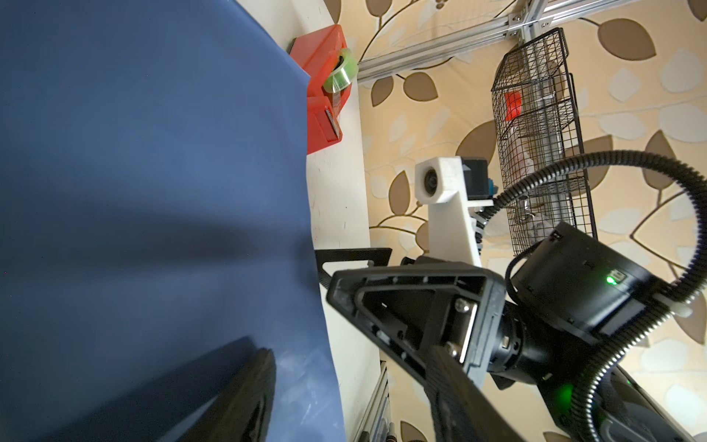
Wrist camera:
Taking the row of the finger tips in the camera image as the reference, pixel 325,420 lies below it.
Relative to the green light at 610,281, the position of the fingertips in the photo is lower.
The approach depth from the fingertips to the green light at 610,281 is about 4.9 centimetres.
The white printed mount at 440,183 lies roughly 12.9 centimetres from the fingertips.
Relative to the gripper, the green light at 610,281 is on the right.
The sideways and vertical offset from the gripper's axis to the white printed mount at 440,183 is 6.5 centimetres to the right and 3.1 centimetres up.
